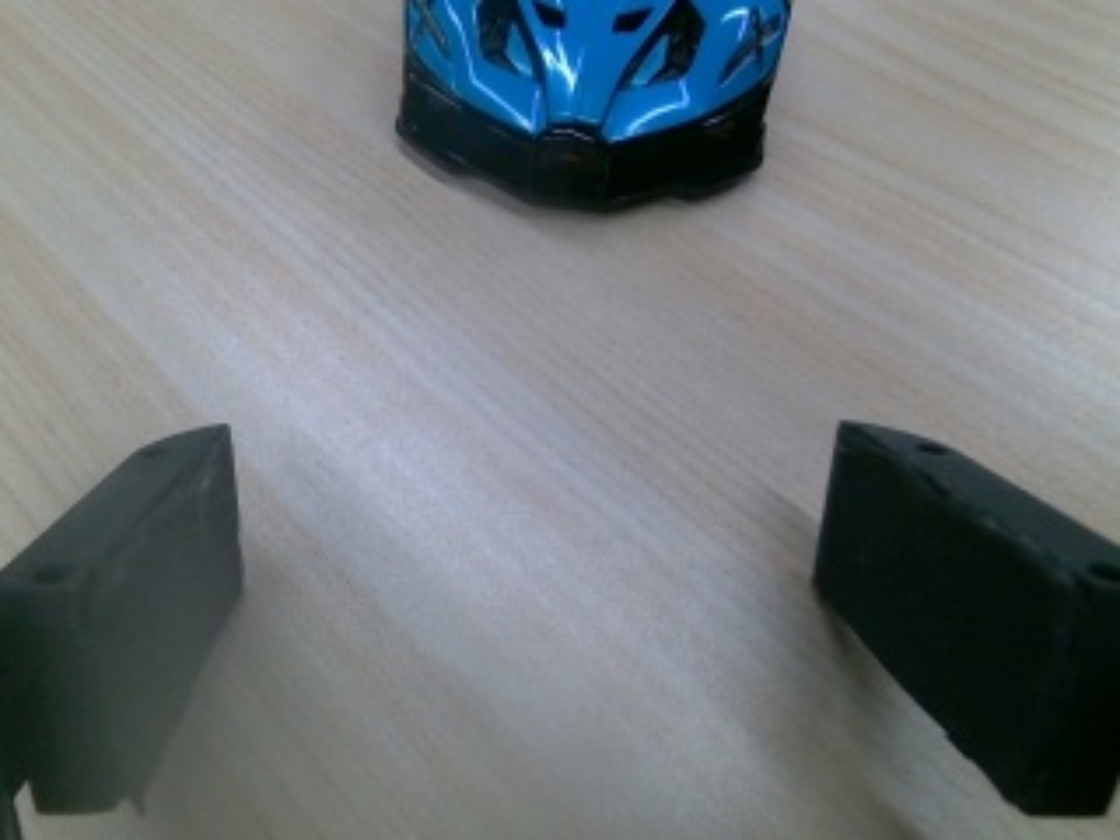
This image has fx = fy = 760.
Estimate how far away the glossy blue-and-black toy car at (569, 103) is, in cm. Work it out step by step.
Actual span ≈ 6.2 cm
Opposite edges: (404, 103), (764, 103)
Apparent span = 764 - 404 = 360 px
Distance from the camera = focal length · actual span / apparent span = 760 · 6.2 / 360 = 13.1 cm
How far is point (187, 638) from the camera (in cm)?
7.7
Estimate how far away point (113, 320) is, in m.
0.129
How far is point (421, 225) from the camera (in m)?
0.136
